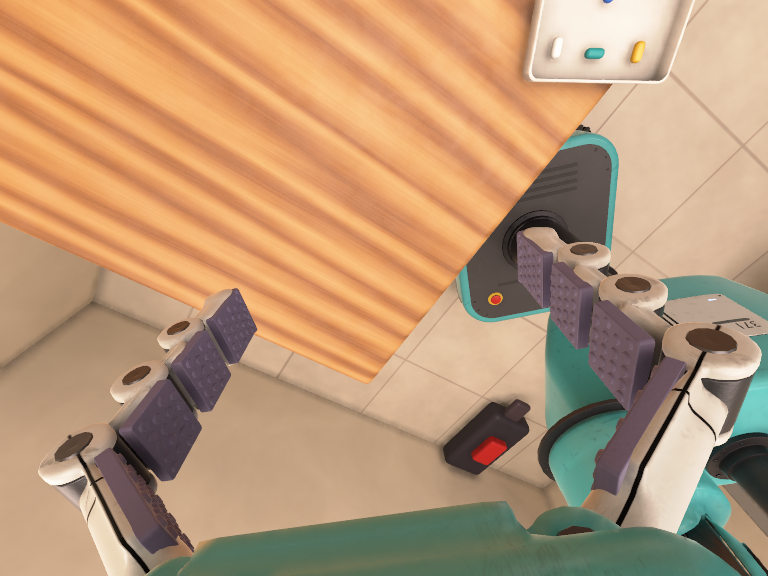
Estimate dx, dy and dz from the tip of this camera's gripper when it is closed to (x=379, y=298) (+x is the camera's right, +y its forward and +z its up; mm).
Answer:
(-4, 376, -18)

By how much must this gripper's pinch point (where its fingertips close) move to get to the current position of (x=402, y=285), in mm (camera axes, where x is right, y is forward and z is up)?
(30, 366, 2)

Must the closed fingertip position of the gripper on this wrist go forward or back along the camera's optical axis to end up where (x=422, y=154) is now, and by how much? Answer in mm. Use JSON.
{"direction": "forward", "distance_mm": 278}

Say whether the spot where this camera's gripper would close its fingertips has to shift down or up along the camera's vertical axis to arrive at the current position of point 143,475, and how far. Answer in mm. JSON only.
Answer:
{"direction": "down", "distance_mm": 52}

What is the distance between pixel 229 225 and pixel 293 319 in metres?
0.17

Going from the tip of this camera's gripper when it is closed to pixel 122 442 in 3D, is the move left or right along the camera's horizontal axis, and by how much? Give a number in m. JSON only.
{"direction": "left", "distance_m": 0.065}

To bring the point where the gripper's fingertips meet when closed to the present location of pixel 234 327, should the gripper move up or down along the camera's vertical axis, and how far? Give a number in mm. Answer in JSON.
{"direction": "down", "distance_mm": 18}

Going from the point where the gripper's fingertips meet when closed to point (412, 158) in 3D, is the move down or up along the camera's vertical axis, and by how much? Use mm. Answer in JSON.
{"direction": "up", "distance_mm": 156}

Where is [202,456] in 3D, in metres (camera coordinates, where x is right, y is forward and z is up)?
(-0.615, 1.192, -0.571)

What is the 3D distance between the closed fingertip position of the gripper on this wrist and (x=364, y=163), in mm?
321

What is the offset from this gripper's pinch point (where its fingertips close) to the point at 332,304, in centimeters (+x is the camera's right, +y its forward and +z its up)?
(-7.5, 38.0, -2.7)

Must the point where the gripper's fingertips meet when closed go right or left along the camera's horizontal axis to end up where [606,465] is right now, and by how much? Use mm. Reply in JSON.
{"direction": "right", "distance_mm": 38}

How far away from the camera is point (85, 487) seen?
0.08m

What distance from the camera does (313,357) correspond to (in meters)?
0.58

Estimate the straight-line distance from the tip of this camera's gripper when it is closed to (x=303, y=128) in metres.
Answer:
0.33

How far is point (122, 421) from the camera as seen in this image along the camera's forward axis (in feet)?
0.31

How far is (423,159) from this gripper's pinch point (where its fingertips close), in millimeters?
325

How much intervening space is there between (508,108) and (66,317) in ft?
5.27

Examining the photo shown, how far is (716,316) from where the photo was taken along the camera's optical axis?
50.9 cm

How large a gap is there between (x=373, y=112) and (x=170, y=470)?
401 millimetres
